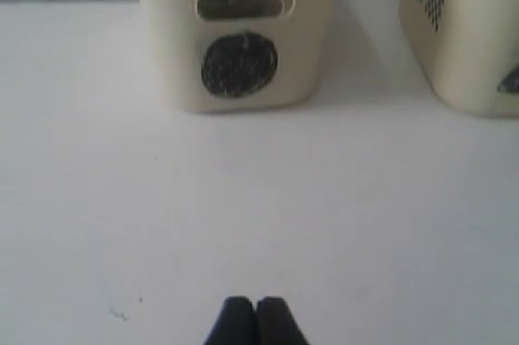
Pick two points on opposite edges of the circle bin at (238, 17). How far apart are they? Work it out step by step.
Real size: about 15.1 cm
Edge pixels: (149, 29), (324, 29)
Size in pixels = 324 - 149 = 175 px
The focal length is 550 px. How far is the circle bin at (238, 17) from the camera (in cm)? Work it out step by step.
Distance from the camera = focal length * real size / size in pixels = 550 * 15.1 / 175 = 47.5 cm
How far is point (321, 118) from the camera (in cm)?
51.7
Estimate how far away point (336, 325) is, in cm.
35.1
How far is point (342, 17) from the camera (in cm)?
66.5
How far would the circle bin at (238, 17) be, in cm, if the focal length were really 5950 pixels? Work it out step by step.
Distance from the camera = focal length * real size / size in pixels = 5950 * 15.1 / 175 = 513.4 cm
